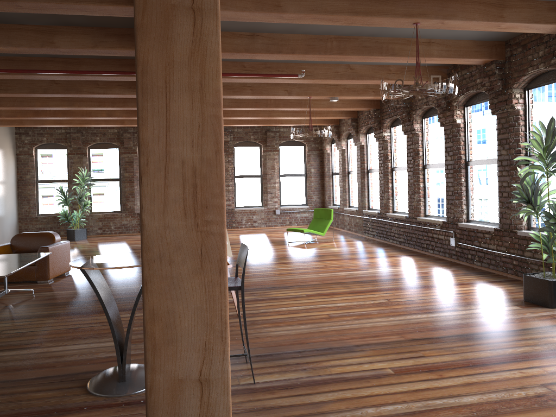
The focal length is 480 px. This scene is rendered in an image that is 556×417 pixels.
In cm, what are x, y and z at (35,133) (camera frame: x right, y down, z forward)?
(-715, -156, 1416)

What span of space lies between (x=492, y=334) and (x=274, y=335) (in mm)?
2023

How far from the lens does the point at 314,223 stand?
12.1 metres

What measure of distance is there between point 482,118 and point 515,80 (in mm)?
1170

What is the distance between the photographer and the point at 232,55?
620 centimetres

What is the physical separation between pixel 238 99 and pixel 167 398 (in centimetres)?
928

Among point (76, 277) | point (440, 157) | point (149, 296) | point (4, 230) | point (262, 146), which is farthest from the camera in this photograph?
point (262, 146)

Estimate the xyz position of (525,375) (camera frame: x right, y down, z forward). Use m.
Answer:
(1.81, 1.38, 3.51)

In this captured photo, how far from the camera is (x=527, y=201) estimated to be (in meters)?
5.42

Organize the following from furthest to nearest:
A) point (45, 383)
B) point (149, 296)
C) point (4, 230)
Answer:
1. point (4, 230)
2. point (45, 383)
3. point (149, 296)

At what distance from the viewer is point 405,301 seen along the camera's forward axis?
573 centimetres

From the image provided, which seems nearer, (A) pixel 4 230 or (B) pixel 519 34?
(B) pixel 519 34

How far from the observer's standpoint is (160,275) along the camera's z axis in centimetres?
164

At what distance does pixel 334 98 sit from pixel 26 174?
9.80 m

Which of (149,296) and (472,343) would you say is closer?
(149,296)

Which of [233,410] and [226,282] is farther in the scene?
[233,410]

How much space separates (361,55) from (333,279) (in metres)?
3.23

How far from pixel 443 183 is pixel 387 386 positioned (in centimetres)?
624

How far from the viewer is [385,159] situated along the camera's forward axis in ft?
36.6

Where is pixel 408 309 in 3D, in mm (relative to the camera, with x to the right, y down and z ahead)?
(1453, 1379, 5373)

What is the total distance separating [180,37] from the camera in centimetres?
166

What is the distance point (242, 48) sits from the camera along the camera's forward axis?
6.12m

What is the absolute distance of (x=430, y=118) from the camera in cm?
944
